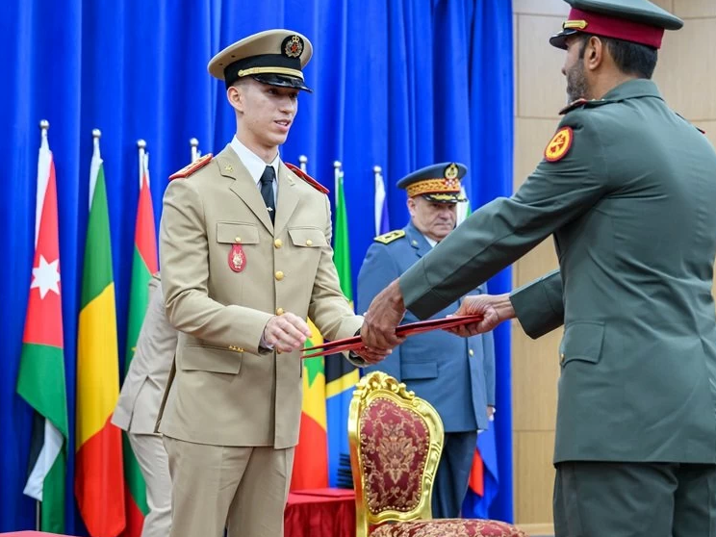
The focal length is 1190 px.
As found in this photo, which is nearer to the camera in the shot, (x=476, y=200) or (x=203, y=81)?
(x=203, y=81)

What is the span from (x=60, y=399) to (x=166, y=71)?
5.24 ft

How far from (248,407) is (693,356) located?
1096 millimetres

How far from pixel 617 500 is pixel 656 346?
0.27 m

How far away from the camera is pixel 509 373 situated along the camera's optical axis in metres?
6.62

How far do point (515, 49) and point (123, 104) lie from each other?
8.92 ft

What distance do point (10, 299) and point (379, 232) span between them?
6.53 feet

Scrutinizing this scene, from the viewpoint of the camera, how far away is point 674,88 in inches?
279

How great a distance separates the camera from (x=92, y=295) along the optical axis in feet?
16.0

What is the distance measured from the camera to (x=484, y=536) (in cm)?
373

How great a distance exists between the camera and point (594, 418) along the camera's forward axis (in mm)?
2065

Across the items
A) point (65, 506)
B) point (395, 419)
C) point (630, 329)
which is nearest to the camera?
point (630, 329)

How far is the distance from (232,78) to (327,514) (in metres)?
2.72

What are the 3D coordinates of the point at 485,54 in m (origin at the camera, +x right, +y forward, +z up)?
(0.74, 6.85, 1.24)

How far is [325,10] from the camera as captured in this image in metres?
6.17

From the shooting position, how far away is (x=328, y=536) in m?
5.22

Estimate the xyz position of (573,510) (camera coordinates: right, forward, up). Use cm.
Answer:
(38, 209, -43)

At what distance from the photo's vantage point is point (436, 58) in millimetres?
6810

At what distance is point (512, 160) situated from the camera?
6.82m

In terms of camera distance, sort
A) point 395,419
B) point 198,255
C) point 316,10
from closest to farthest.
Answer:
point 198,255
point 395,419
point 316,10

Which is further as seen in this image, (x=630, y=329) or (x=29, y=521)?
(x=29, y=521)

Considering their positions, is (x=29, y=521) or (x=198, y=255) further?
(x=29, y=521)

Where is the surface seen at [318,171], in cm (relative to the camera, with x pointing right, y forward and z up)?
(-20, 596, 49)
